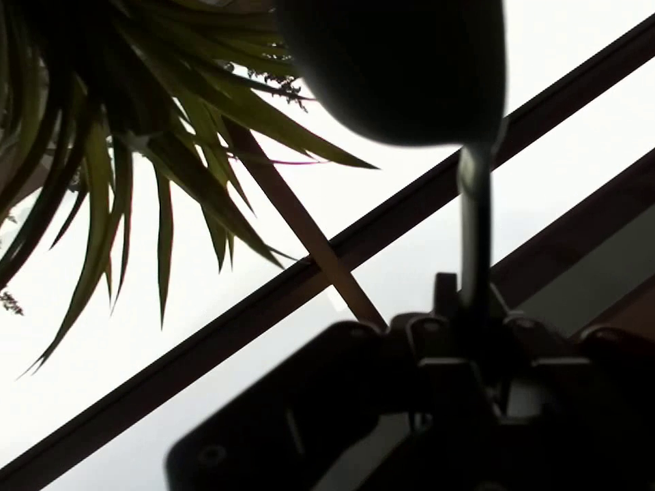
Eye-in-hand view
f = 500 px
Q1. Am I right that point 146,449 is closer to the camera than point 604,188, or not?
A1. yes

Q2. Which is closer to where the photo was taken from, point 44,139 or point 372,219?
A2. point 44,139

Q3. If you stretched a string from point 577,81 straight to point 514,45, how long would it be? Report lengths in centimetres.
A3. 16.0

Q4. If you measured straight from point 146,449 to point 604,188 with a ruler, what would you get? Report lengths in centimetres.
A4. 225.4

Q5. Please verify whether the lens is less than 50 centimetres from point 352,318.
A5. no

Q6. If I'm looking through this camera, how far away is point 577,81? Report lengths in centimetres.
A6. 107.3

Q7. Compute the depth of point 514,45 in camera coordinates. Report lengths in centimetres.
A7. 109.2

